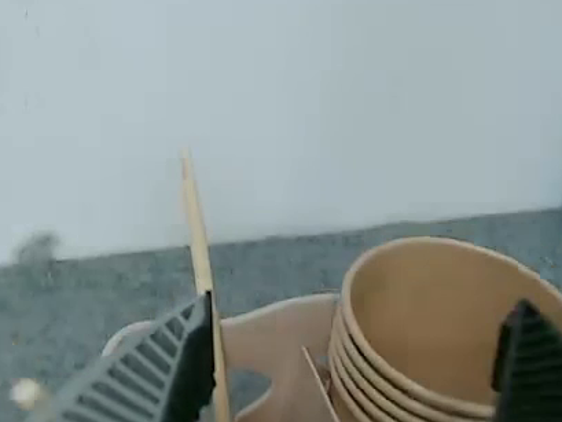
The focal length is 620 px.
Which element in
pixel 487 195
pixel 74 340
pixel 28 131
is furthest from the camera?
pixel 487 195

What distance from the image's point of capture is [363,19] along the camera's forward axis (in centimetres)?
44.3

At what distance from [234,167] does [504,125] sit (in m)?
0.235

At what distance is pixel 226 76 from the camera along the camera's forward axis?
17.52 inches

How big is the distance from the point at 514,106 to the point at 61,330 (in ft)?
1.295

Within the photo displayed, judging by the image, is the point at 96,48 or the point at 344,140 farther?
the point at 344,140

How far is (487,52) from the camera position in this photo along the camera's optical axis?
48.4 cm

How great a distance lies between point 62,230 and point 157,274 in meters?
0.109

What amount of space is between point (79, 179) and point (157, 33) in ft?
0.425

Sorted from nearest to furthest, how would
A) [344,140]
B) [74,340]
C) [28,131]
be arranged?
1. [74,340]
2. [28,131]
3. [344,140]

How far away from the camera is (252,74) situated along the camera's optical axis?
0.449m

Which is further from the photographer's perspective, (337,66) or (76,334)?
(337,66)

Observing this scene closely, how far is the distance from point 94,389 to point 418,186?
488 millimetres

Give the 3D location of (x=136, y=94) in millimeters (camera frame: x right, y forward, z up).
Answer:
(-102, 437, 83)

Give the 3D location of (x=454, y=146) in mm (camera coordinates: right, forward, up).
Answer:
(149, 535, 56)

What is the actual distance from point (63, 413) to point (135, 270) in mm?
354

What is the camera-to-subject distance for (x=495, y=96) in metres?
0.513

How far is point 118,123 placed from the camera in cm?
44.7

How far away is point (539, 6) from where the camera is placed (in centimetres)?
46.9

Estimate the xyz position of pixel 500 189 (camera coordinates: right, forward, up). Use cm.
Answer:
(20.5, 58.1, 2.1)

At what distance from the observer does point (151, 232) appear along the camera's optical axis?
51.8cm

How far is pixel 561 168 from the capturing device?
58.5 centimetres

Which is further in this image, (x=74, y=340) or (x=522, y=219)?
(x=522, y=219)
